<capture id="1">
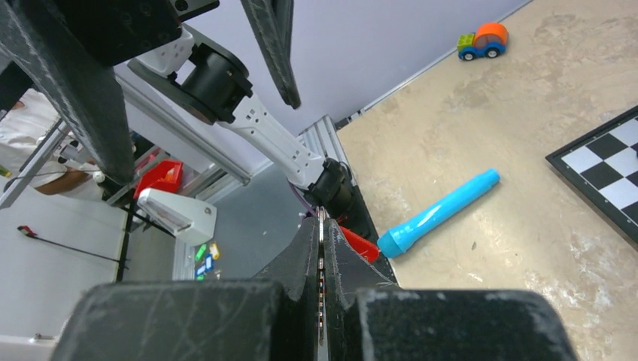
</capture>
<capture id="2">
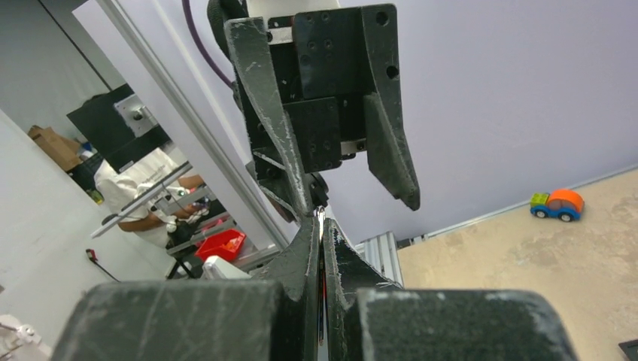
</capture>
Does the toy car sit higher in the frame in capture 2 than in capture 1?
No
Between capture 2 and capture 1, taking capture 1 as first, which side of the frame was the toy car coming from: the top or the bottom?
The top
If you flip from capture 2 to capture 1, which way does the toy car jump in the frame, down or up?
Up
